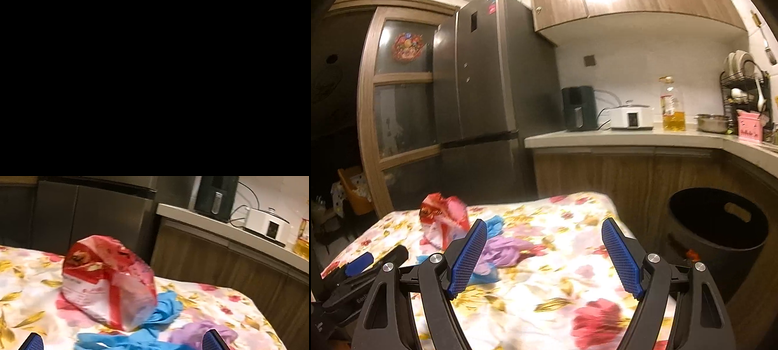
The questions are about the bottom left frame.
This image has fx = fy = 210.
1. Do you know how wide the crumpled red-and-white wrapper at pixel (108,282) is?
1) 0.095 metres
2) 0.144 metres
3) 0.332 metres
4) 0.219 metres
2
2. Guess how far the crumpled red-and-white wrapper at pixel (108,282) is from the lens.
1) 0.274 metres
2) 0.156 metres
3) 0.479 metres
1
